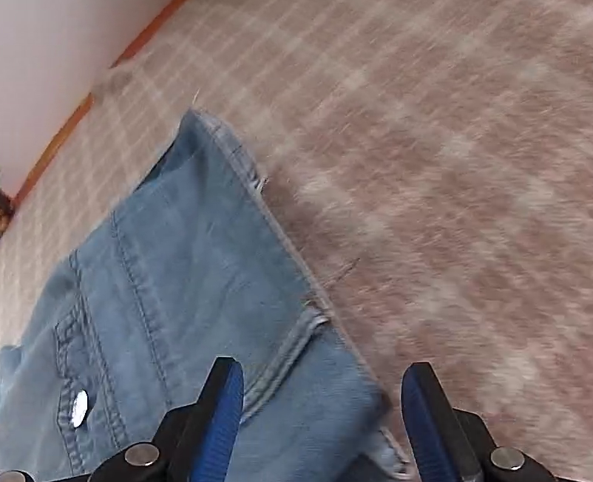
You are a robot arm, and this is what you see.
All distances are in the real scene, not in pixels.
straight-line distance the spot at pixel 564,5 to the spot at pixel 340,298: 15.9 centimetres
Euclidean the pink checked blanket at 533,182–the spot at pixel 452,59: 7.3 centimetres
